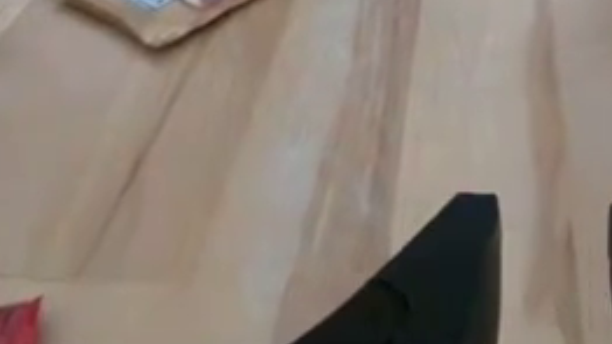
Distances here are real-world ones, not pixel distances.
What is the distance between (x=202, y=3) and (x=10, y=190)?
9.1 cm

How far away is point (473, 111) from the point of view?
0.227m

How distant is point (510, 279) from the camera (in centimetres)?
18.3

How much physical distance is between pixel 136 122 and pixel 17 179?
3.4cm

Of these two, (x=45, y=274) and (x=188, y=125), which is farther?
(x=188, y=125)

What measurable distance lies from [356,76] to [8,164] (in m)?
0.100

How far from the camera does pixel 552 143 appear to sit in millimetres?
213

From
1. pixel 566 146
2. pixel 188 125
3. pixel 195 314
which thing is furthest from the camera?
pixel 188 125

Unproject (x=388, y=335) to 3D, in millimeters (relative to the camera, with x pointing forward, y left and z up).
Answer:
(66, -7, -14)

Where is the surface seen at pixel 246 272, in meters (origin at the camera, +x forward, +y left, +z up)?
(0.195, 0.013, -0.024)

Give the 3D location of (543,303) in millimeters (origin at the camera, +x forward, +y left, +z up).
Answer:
(177, -56, -31)

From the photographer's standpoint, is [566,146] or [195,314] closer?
[195,314]

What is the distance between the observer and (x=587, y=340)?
0.168m

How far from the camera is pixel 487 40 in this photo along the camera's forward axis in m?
0.250

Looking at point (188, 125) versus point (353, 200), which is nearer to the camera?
point (353, 200)

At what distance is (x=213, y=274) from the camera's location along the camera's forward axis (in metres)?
0.196

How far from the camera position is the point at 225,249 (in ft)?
0.662

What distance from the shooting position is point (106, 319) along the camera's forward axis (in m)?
0.191

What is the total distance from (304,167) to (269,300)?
0.044 metres

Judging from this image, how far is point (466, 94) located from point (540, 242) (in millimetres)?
61

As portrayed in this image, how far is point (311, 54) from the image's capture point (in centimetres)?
25.4

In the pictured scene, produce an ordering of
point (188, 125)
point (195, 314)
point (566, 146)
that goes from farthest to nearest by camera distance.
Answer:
point (188, 125), point (566, 146), point (195, 314)
